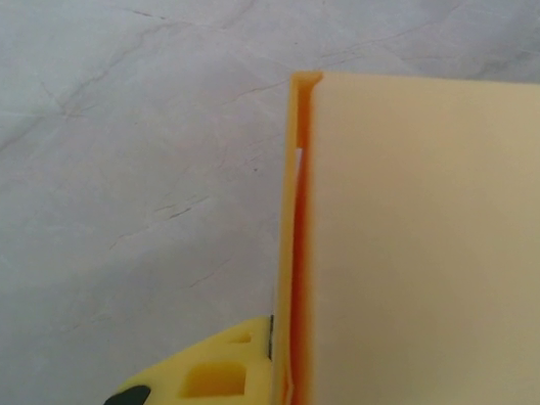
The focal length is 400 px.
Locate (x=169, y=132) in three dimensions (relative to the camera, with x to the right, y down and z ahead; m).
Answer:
(-0.042, -0.029, 0.168)

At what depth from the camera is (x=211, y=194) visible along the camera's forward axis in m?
0.155

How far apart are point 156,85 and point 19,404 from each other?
0.421 feet

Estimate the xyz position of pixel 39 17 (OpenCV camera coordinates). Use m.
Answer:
(-0.114, -0.092, 0.198)

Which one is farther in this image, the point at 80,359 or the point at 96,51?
the point at 96,51

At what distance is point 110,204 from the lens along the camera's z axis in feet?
0.501

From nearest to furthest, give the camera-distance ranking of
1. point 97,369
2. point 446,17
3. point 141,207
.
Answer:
point 97,369
point 141,207
point 446,17

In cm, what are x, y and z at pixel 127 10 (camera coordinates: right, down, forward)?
(-7.2, -9.7, 20.2)

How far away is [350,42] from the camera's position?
0.195 metres

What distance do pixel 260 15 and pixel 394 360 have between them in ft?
0.647

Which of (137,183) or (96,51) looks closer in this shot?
(137,183)

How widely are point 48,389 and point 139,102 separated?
11.2cm

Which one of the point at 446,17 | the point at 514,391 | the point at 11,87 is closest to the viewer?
the point at 514,391

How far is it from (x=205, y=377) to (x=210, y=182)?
9.5 cm

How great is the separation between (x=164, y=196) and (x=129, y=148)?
1.08 inches

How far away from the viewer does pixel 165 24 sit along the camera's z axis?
0.198 metres

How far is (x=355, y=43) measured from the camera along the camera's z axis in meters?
0.194

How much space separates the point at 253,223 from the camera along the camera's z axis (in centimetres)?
15.0

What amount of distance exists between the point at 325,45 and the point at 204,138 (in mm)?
79

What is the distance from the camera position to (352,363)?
1.64 inches

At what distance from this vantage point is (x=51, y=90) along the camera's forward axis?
177mm

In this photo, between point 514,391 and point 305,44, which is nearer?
point 514,391

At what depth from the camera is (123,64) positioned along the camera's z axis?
0.607 ft
